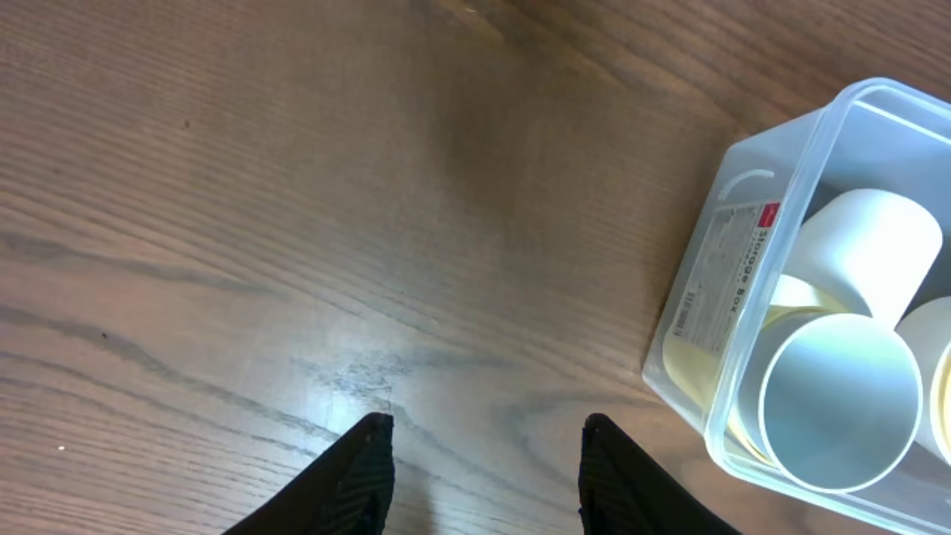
fingertip centering move for the red-printed label at (770,208): 5 in right, then 0 in up
left or right from the fingertips to the container at (870,141): Right
left or right from the fingertips to the white cup at (867,245): Right
forward end effector travel left to the white cup at (867,245): 6 in
